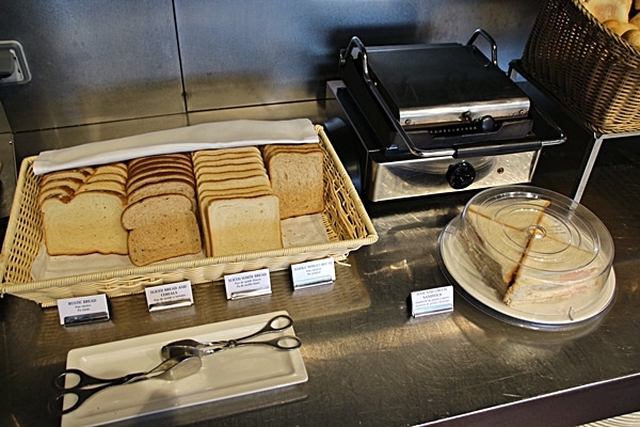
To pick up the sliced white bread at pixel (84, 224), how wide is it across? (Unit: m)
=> approximately 0.11 m
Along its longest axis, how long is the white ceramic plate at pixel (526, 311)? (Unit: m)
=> approximately 0.24 m
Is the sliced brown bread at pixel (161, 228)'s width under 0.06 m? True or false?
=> false
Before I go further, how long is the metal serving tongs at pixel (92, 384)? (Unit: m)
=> approximately 0.20 m
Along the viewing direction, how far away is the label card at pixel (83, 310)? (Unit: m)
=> approximately 1.18 m
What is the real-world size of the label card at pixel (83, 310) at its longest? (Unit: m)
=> approximately 0.07 m
